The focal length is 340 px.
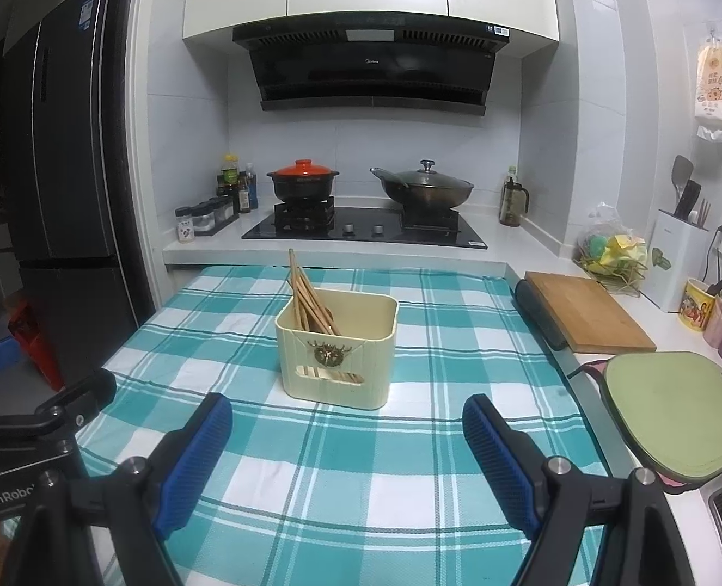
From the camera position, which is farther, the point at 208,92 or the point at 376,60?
the point at 208,92

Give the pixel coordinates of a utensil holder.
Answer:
(675, 253)

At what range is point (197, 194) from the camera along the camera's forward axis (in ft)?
3.567

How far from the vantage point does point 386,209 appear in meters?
1.331

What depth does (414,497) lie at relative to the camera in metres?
0.332

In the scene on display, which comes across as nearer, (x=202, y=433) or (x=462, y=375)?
(x=202, y=433)

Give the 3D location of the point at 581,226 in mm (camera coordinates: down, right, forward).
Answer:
(-211, 683, 860)

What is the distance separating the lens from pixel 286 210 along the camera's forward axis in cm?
109.9

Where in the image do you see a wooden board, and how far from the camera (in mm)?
(588,313), 560 mm

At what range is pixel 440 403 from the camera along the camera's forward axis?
47.2 centimetres

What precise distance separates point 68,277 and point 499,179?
1.805m

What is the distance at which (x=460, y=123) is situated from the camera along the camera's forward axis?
3.942 ft

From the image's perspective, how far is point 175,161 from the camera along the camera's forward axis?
0.922 meters

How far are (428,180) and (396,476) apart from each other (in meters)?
0.869

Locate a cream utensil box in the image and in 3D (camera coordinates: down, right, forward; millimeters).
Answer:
(338, 351), at (74, -28, 420)

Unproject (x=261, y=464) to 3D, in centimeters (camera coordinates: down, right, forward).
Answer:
(21.4, -12.3, 36.4)

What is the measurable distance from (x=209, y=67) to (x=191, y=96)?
0.650 ft

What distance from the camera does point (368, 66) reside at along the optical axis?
3.244 ft

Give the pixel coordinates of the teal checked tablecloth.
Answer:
(352,481)

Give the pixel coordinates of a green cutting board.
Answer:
(678, 411)

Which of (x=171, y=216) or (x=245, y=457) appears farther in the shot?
(x=171, y=216)

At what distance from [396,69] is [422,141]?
33.7cm
